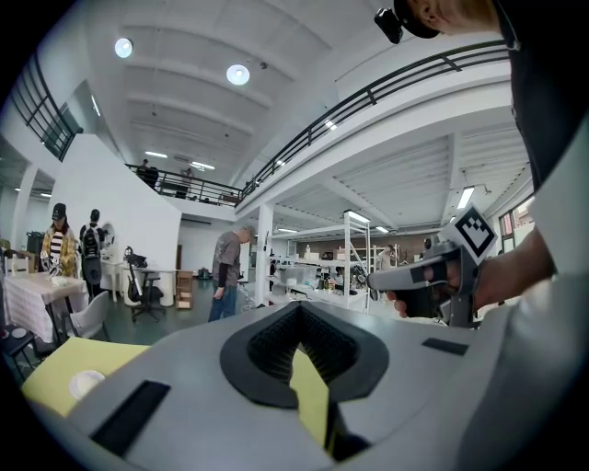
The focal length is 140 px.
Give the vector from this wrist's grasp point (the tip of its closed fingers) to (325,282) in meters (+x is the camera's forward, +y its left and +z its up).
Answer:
(1.815, -0.407, -0.679)

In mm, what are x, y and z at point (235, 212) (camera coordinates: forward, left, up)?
(4970, 2325, 775)

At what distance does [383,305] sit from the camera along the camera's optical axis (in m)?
3.461

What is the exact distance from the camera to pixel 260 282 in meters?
2.895

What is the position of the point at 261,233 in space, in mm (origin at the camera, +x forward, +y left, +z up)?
(3085, 788, -16)

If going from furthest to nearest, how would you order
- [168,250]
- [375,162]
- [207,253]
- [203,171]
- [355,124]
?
[203,171]
[207,253]
[168,250]
[375,162]
[355,124]

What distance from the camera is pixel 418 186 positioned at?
226.2 cm

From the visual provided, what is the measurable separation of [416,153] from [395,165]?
395 millimetres

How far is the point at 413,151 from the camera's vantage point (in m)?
1.451

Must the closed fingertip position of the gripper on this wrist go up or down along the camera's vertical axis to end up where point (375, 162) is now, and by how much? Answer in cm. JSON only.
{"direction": "up", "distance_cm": 114.8}

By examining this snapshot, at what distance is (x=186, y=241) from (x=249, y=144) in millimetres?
4939

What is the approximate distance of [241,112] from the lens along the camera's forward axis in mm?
4152

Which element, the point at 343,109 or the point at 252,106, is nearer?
the point at 343,109

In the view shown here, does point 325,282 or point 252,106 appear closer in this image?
point 325,282

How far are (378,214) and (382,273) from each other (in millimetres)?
4475

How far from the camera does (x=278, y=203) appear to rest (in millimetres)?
3916

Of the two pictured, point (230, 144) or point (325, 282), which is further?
point (230, 144)

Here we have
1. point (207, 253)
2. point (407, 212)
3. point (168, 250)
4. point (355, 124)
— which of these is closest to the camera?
point (355, 124)

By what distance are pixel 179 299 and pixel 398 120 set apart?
453.8 centimetres

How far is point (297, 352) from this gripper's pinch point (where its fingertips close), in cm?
72.9

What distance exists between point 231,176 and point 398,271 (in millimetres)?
9091

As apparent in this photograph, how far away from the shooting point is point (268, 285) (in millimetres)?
2977

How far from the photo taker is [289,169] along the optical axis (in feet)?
7.519

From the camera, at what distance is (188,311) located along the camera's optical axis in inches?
82.27

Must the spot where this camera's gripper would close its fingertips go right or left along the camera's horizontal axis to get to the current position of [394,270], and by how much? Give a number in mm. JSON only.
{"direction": "right", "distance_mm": 113}

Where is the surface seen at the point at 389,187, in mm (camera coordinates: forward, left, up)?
(2511, -1939, 946)

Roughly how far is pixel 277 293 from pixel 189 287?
1.950m
